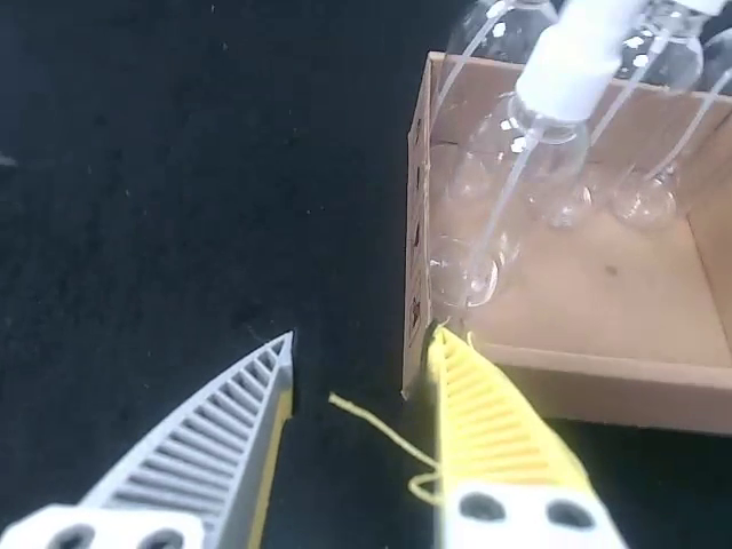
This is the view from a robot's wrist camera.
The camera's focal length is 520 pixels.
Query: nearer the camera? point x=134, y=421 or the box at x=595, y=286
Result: point x=134, y=421
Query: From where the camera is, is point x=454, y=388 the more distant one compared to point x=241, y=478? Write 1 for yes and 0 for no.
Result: 1
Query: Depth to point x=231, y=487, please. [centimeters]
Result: about 8.4 centimetres
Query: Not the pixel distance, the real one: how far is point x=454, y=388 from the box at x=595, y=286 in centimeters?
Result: about 15.9 centimetres
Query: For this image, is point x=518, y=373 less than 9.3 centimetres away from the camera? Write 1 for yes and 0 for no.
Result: 0
